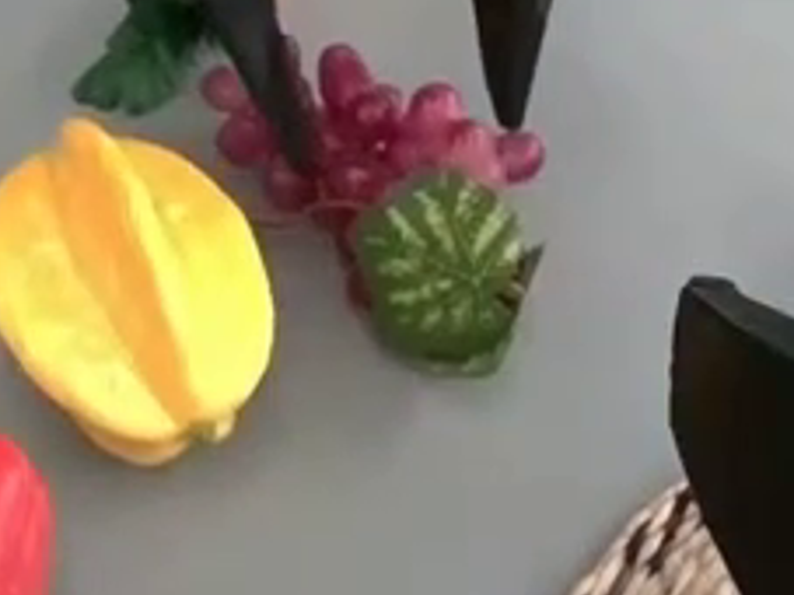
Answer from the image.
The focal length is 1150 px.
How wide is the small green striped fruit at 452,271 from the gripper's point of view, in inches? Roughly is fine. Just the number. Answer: 2
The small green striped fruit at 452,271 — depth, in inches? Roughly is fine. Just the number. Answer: 12
